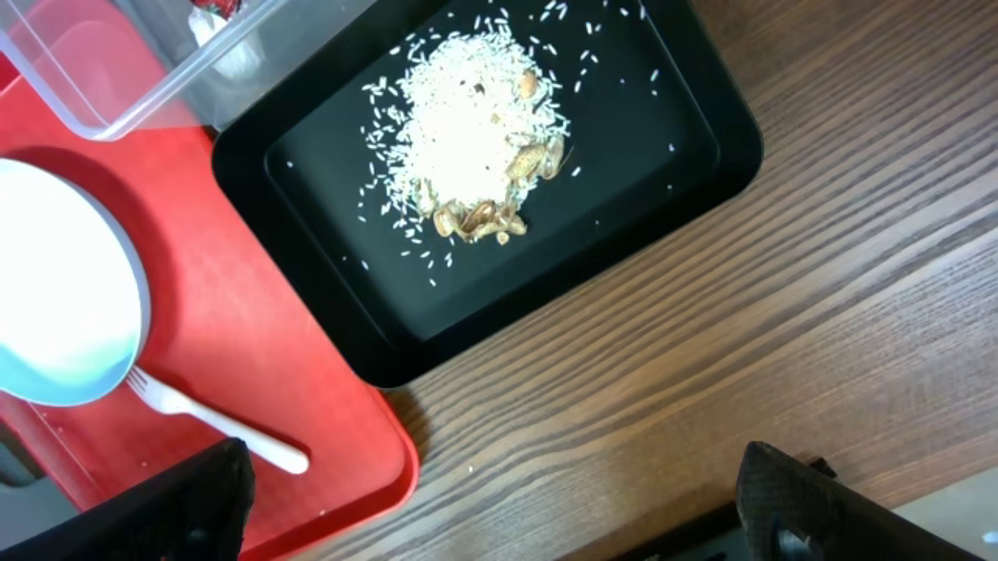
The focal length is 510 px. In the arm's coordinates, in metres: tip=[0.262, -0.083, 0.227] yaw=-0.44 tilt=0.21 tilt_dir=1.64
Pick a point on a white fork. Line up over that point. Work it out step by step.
White fork: at (164, 399)
Going straight down, the gripper lands at: (535, 244)
Error right in the picture ~ -0.282 m
Error up in the picture ~ -0.126 m
Picture right, in the arm's axes = (cos(yaw), sin(yaw)) = (cos(-0.44), sin(-0.44)) = (0.905, -0.426)
Picture up, in the arm's axes = (-sin(yaw), cos(yaw)) = (0.426, 0.905)
Move = error right * picture right + error up * picture up = -0.282 * (0.905, -0.426) + (-0.126) * (0.426, 0.905) = (-0.309, 0.006) m
Goal = tip + move = (0.262, -0.083) + (-0.309, 0.006) = (-0.047, -0.077) m
Distance to move = sqrt((-0.309)**2 + 0.006**2) = 0.309 m
Lined up before moving (within 0.02 m)? 0.309 >= 0.02, so no
